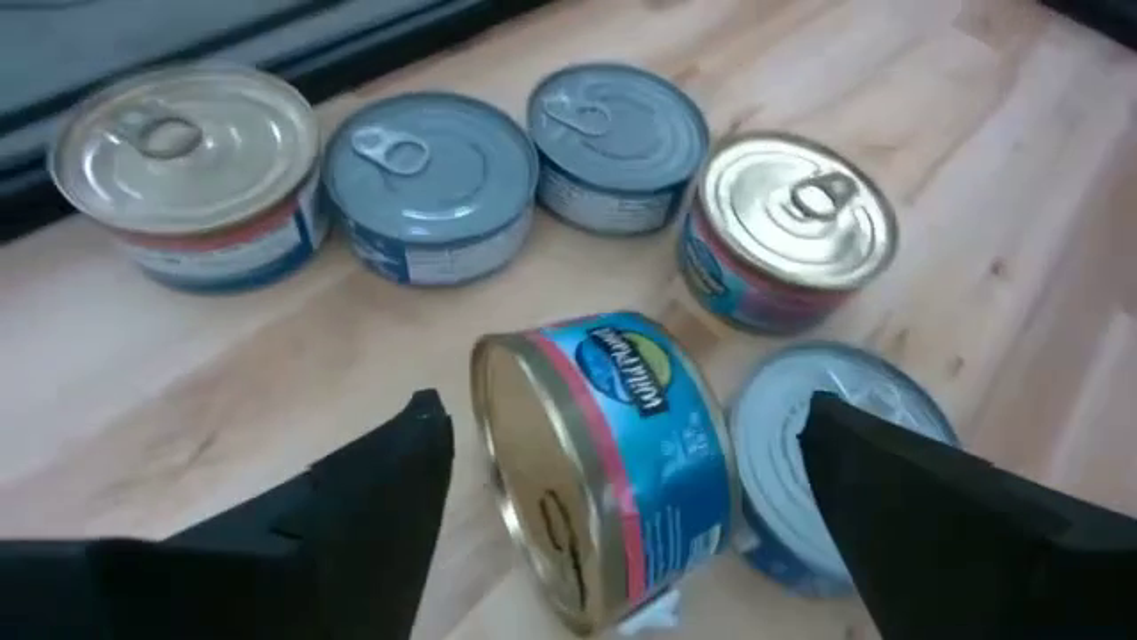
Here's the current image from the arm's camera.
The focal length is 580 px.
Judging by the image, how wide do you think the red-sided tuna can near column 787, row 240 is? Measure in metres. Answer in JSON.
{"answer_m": 0.075}
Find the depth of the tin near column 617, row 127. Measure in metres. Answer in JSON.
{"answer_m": 0.269}
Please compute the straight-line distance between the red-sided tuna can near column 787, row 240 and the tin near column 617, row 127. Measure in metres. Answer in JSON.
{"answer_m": 0.096}
